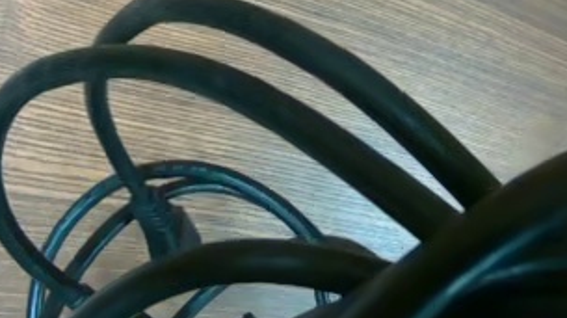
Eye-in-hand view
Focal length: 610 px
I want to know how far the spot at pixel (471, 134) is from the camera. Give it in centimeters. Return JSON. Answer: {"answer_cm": 37.5}
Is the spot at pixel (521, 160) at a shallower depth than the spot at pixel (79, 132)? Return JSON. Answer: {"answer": false}
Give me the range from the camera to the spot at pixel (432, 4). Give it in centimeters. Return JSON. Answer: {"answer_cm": 34.8}
